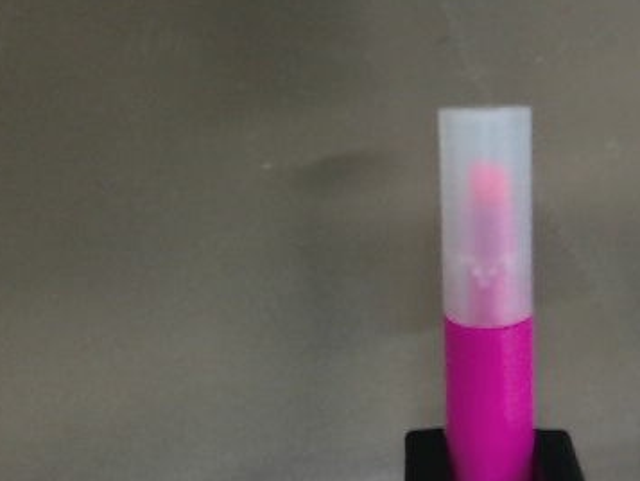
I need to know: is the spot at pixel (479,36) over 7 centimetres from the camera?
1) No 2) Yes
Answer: 2) Yes
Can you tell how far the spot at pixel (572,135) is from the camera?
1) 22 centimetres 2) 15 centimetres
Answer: 2) 15 centimetres
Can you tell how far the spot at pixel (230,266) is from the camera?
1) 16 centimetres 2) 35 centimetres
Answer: 1) 16 centimetres
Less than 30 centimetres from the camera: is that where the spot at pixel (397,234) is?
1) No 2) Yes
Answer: 2) Yes
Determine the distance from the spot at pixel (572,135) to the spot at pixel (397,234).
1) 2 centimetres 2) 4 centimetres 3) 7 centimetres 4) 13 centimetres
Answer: 2) 4 centimetres
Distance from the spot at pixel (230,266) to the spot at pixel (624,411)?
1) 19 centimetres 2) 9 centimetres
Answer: 2) 9 centimetres
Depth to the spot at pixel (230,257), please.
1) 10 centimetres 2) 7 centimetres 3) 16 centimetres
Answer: 3) 16 centimetres
